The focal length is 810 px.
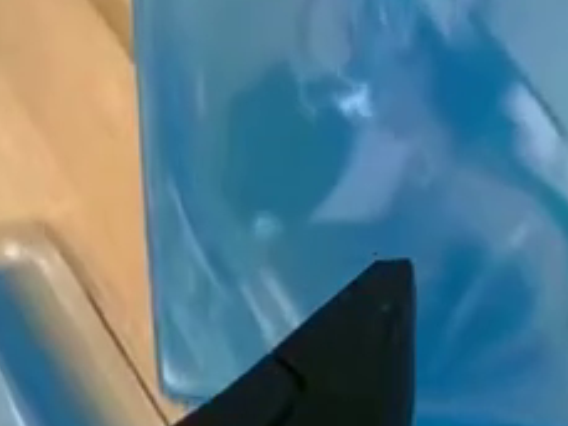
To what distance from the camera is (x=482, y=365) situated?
0.482 feet

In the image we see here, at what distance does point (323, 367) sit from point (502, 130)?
7.9 cm

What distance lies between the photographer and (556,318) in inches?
5.33

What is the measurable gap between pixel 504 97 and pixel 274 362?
81 millimetres

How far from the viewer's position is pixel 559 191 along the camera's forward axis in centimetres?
13.3

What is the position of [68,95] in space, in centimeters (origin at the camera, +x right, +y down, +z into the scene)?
(-6.5, -3.7, 25.8)

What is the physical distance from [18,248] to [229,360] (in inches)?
4.74

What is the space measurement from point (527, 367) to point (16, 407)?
0.552 feet

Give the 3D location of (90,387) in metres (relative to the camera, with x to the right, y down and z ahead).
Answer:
(-0.056, 0.051, 0.259)

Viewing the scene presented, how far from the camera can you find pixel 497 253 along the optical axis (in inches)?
5.61

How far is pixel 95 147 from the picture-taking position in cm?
25.1

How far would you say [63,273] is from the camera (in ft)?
0.873

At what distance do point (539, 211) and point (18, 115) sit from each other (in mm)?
195

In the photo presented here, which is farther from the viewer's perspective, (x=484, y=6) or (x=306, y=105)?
(x=306, y=105)

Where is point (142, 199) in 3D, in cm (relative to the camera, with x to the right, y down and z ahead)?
(-3.5, -0.4, 21.6)

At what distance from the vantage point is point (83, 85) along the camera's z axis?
253 millimetres

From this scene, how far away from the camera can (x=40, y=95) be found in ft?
0.882

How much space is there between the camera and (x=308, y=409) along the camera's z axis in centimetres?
6.7

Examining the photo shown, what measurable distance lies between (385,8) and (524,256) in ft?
0.185
